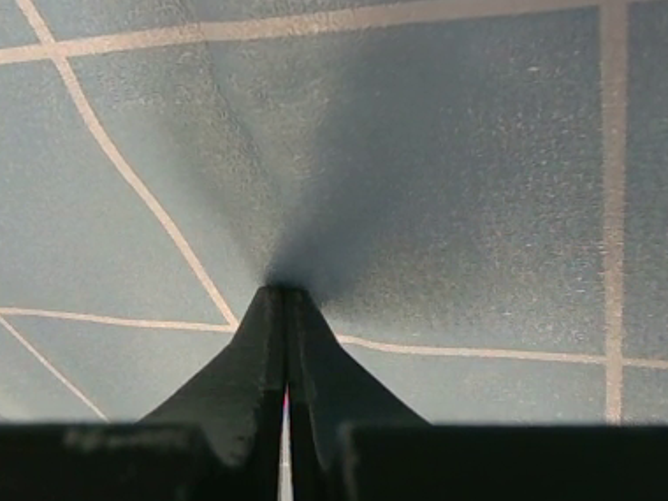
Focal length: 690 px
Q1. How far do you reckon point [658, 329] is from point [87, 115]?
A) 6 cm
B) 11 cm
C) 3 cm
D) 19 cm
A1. B

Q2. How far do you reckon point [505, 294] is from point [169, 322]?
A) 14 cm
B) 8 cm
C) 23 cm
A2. B

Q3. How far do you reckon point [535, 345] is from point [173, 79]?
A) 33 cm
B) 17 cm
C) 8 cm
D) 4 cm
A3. C

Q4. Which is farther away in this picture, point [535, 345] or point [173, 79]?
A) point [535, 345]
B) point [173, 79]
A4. A

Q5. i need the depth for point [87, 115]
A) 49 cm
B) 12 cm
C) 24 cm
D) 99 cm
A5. B

